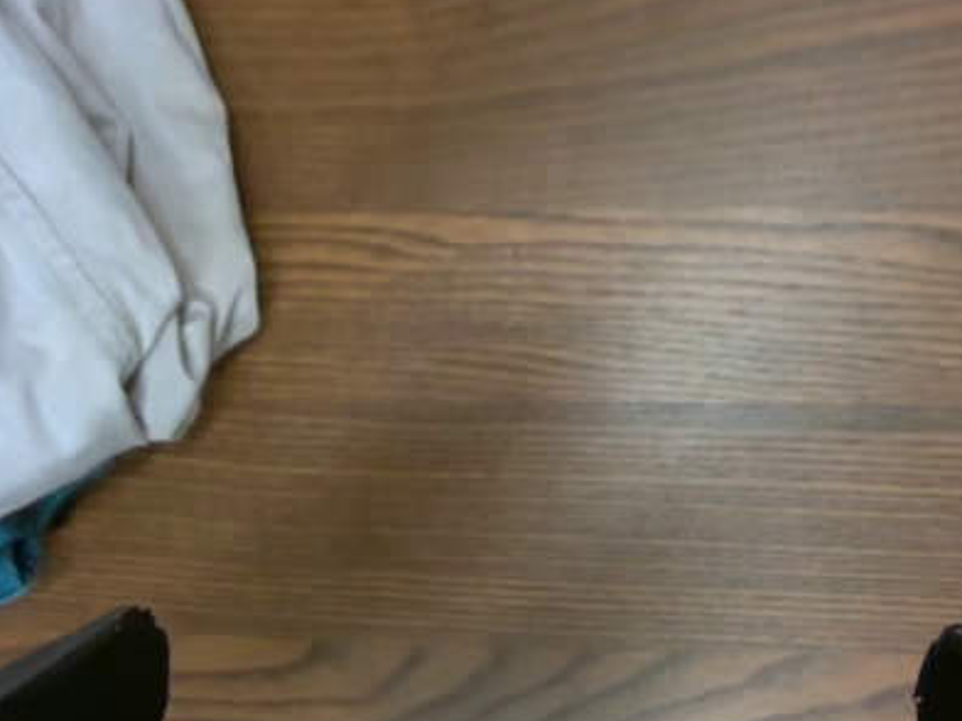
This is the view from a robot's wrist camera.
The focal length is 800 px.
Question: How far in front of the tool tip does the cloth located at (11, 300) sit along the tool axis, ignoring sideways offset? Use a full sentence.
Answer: The fingertips would come level with the cloth located at (11, 300) after a forward move of 14.2cm.

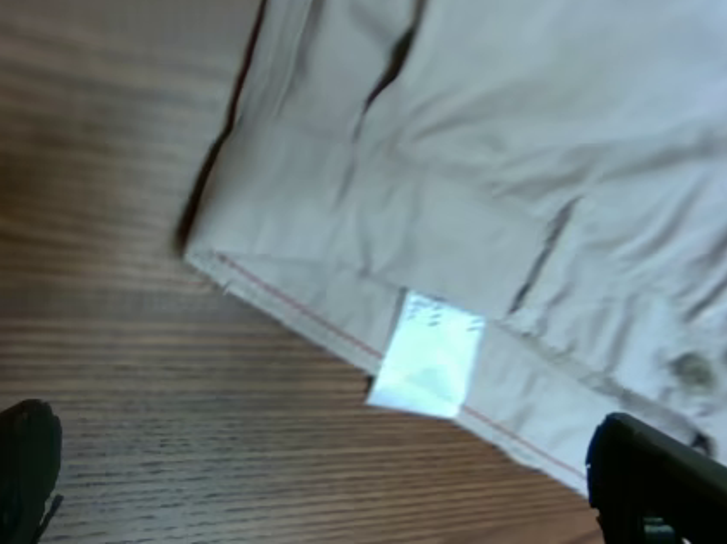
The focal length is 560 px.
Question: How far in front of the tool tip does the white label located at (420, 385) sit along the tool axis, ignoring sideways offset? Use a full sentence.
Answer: The fingertips would come level with the white label located at (420, 385) after a forward move of 8.9cm.

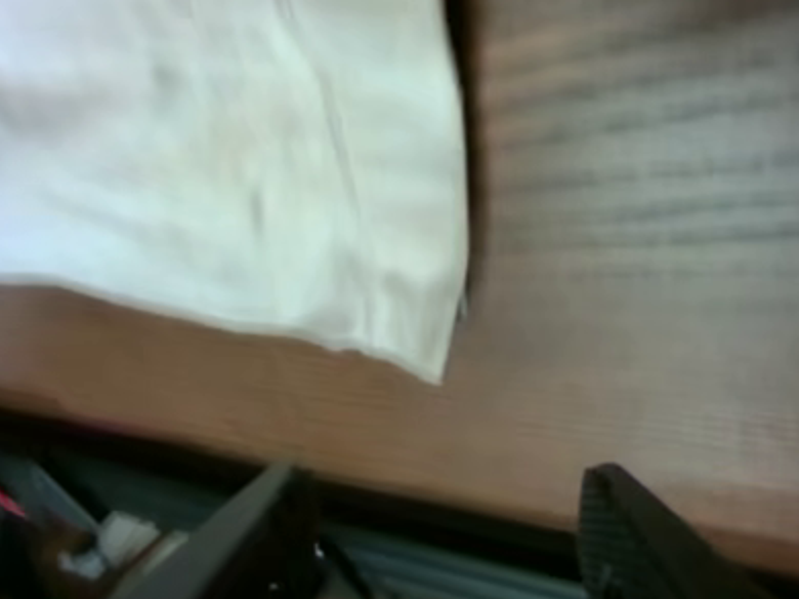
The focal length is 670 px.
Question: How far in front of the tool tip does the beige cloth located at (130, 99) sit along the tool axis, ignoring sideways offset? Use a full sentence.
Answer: The fingertips would come level with the beige cloth located at (130, 99) after a forward move of 10.9cm.

